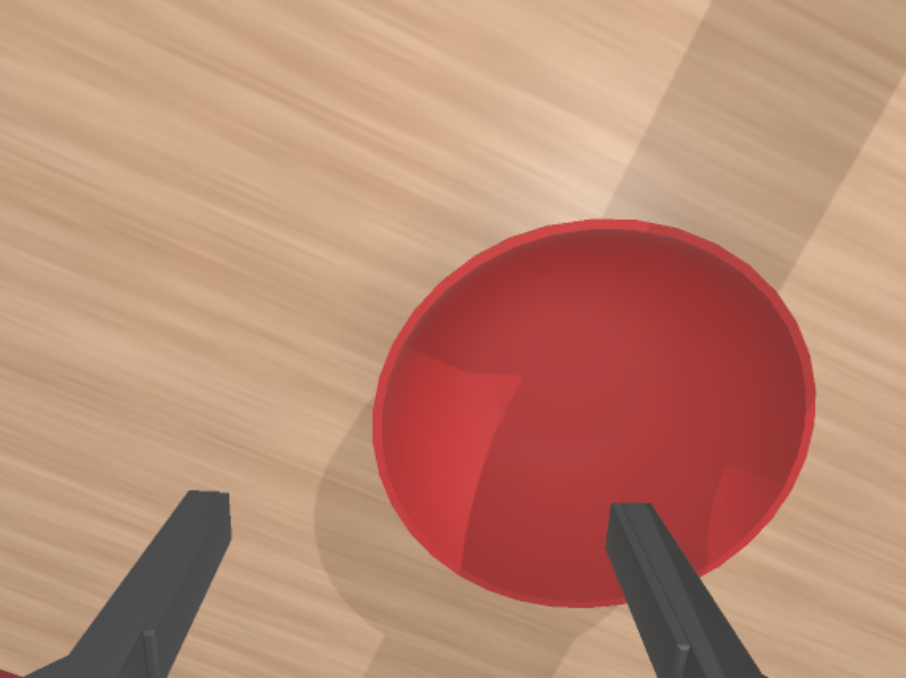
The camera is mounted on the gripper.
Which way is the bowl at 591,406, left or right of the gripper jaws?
Right.
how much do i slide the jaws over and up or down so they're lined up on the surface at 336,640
Left: 4.2 centimetres and down: 16.1 centimetres.
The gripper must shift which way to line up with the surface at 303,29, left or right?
Left.
